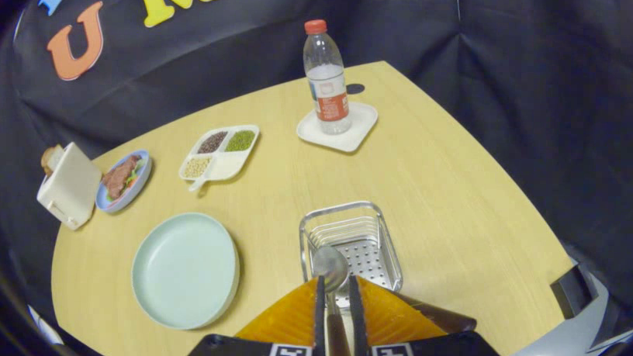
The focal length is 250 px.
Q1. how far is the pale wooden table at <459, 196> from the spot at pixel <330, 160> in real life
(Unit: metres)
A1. 0.215 m

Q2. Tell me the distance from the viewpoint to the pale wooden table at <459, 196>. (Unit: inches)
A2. 11.8 in

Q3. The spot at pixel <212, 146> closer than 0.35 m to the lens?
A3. no

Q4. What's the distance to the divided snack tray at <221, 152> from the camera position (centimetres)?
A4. 48.2 cm

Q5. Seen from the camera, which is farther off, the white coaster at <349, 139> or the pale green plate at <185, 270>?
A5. the white coaster

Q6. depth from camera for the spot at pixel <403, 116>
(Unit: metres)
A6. 0.452 m

